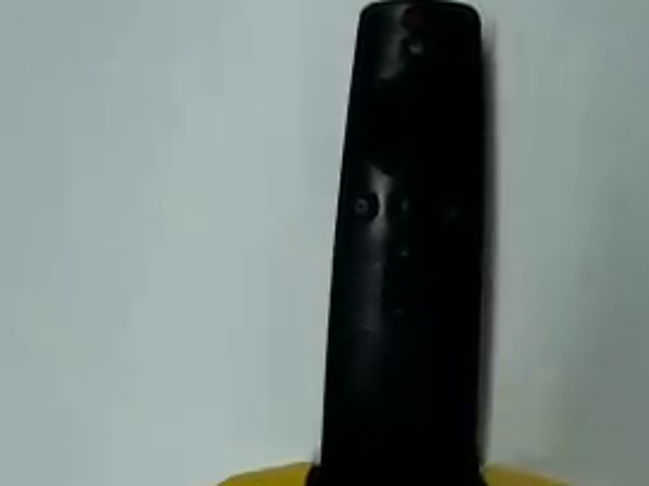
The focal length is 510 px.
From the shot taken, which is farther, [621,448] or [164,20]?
[164,20]

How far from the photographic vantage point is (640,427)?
0.379 feet

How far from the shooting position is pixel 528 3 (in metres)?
0.15

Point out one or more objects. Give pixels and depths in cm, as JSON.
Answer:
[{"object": "bench", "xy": [92, 199], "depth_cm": 16.5}, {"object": "remote", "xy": [410, 271], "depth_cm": 12.2}]

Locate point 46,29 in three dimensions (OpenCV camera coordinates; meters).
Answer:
(-0.130, -0.092, 0.191)

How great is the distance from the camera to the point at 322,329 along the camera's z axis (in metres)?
0.14

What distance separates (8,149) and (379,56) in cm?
15.6

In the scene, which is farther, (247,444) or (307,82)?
(307,82)

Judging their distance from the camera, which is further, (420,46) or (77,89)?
(77,89)

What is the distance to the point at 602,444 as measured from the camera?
0.384 ft

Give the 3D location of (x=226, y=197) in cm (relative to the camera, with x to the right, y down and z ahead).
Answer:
(-3.1, -1.4, 15.4)

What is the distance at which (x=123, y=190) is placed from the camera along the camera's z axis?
163 millimetres

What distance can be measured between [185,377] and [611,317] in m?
0.12

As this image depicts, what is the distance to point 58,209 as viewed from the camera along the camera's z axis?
6.58 inches

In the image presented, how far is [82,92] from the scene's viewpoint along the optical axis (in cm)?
17.7

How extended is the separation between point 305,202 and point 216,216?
28 millimetres

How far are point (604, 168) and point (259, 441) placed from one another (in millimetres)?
129

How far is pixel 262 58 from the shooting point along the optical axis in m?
0.16
